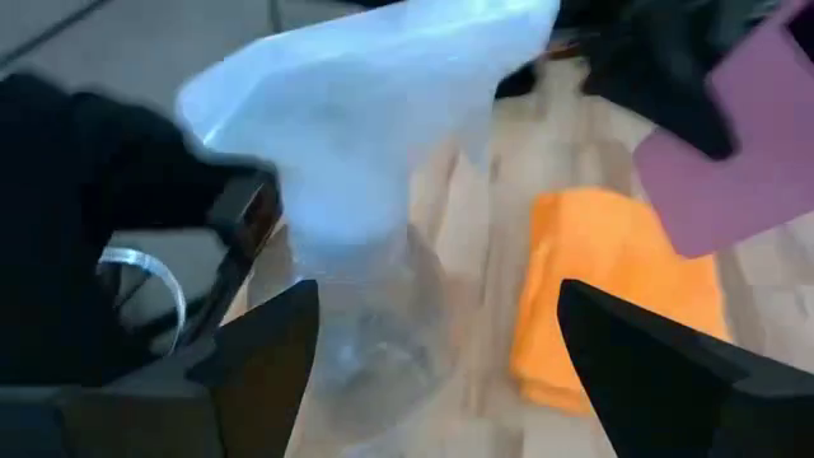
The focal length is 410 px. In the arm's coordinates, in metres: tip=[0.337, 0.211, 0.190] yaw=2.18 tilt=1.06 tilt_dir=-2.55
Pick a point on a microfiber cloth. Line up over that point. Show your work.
Microfiber cloth: at (721, 201)
Where the gripper would land: below the image
Error right in the image ≈ 0.147 m
Error up in the image ≈ 0.085 m
Image right, in the arm's axes = (cos(yaw), sin(yaw)) = (cos(2.18), sin(2.18)) = (-0.572, 0.820)
Image up, in the arm's axes = (-sin(yaw), cos(yaw)) = (-0.820, -0.572)
Move = error right × image right + error up × image up = 0.147 × (-0.572, 0.820) + 0.085 × (-0.820, -0.572) = (-0.154, 0.072) m
Target = tip + move = (0.337, 0.211) + (-0.154, 0.072) = (0.183, 0.283) m
Distance to move = √((-0.154)² + 0.072²) = 0.170 m
Lined up before the move (within 0.02 m)? 0.170 ≥ 0.02, so no
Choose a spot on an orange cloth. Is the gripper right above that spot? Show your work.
Orange cloth: at (600, 243)
Where the gripper would land: below the image
Error right in the image ≈ 0.163 m
Error up in the image ≈ 0.162 m
Image right, in the arm's axes = (cos(yaw), sin(yaw)) = (cos(2.18), sin(2.18)) = (-0.572, 0.820)
Image up, in the arm's axes = (-sin(yaw), cos(yaw)) = (-0.820, -0.572)
Move = error right × image right + error up × image up = 0.163 × (-0.572, 0.820) + 0.162 × (-0.820, -0.572) = (-0.226, 0.041) m
Target = tip + move = (0.337, 0.211) + (-0.226, 0.041) = (0.111, 0.252) m
Distance to move = √((-0.226)² + 0.041²) = 0.230 m
Lined up (within 0.02 m)? 0.230 ≥ 0.02, so no
